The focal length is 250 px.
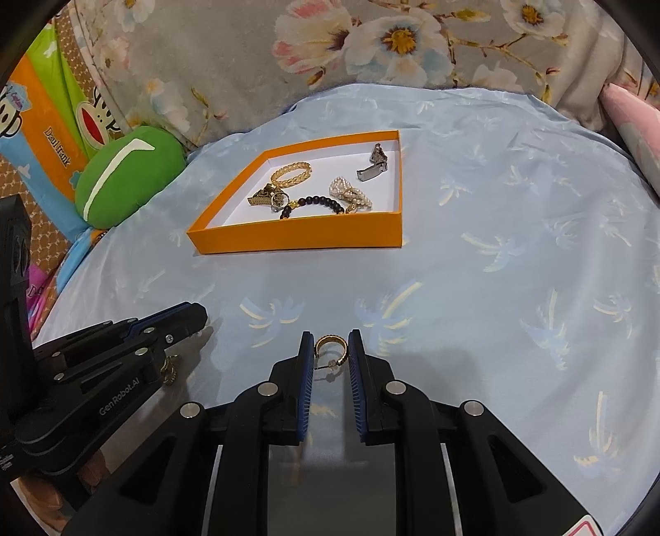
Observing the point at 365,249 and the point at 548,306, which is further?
the point at 365,249

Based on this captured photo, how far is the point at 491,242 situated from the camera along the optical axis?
168 millimetres

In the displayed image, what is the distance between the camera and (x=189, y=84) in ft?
1.35

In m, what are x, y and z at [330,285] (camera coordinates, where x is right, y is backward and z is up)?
(-0.001, -0.179, -0.005)

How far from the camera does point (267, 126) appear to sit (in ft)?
1.60

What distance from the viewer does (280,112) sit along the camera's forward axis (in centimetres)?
50.8

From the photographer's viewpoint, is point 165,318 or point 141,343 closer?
point 141,343

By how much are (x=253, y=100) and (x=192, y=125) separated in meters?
0.19

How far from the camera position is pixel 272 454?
4.23 inches

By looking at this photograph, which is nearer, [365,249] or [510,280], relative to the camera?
[510,280]

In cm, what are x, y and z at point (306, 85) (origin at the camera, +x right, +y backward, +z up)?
(-5.6, -44.4, 42.3)

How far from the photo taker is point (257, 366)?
0.15 meters

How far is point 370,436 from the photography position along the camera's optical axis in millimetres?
65

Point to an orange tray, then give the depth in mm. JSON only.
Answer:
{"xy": [297, 237], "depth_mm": 203}

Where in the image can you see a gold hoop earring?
[330, 346]

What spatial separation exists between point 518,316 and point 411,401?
0.340 ft

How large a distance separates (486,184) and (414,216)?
10.2cm

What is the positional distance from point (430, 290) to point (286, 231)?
4.65 inches

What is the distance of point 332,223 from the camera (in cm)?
18.4
